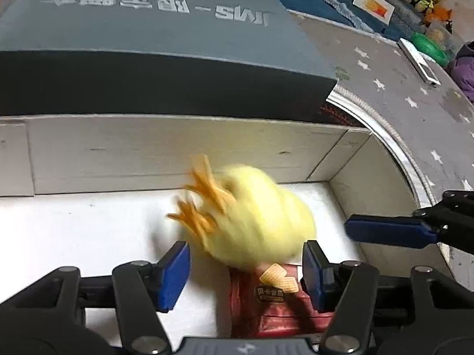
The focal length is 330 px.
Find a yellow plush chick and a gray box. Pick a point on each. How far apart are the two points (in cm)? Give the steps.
Yellow plush chick: at (248, 221), depth ≈ 15.2 cm
Gray box: at (98, 35), depth ≈ 19.2 cm
Offset in the image plane ≈ 15.1 cm
Depth offset = 19.2 - 15.2 = 4.0 cm
Straight-line distance = √(offset in the image plane² + depth offset²) = √(15.1² + 4.0²) = 15.6 cm
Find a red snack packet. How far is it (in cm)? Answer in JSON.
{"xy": [262, 311], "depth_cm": 16.7}
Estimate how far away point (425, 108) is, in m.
0.50
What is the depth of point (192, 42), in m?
0.22
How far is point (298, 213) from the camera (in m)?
0.17
